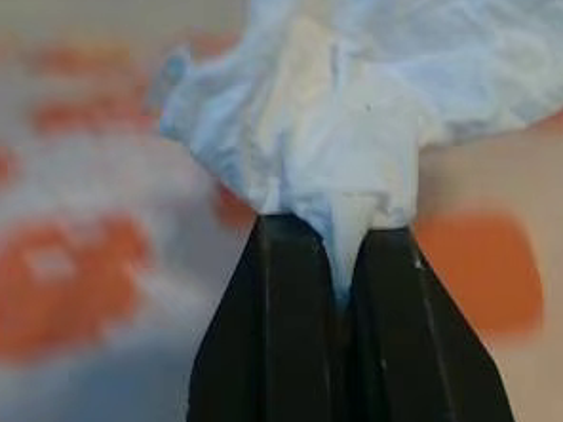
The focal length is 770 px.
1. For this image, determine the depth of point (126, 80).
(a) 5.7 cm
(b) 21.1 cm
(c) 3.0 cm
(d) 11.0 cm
(b)
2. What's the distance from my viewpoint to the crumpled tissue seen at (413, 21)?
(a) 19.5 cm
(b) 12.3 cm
(b)
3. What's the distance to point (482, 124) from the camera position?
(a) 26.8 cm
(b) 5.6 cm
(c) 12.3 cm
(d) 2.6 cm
(c)
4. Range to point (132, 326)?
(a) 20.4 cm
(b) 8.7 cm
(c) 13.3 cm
(c)
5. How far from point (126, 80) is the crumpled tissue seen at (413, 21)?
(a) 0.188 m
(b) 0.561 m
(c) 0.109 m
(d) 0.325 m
(c)
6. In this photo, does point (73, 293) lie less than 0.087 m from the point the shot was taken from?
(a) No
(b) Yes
(a)
